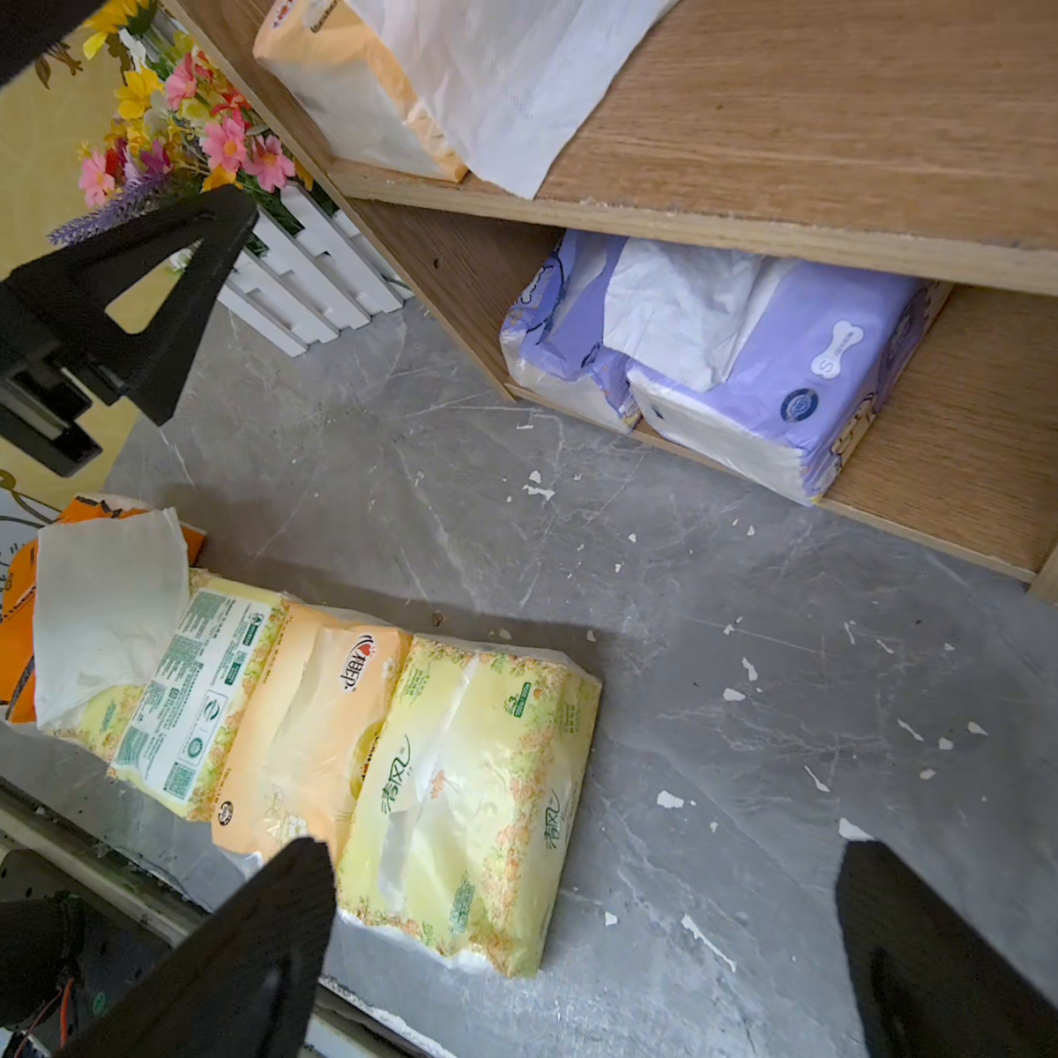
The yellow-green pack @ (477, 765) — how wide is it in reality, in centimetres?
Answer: approx. 9.8 cm
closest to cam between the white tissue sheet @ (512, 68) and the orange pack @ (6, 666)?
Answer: the white tissue sheet
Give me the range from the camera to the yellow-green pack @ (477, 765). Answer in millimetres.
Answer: approx. 262 mm
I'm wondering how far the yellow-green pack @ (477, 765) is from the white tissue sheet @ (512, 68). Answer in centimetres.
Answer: approx. 25.1 cm
